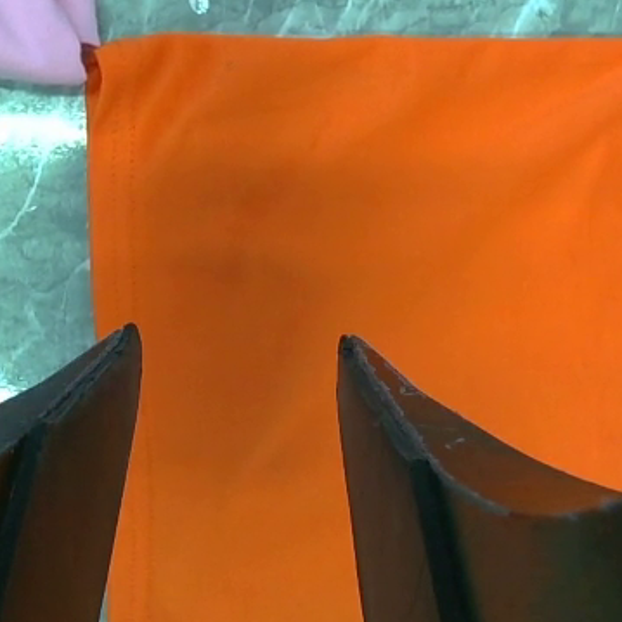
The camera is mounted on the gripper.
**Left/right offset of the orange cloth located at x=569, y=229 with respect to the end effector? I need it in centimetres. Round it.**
right 14cm

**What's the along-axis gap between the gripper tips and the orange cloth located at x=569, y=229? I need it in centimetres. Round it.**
12cm

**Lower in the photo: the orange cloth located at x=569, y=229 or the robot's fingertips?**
the robot's fingertips

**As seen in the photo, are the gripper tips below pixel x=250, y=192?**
yes

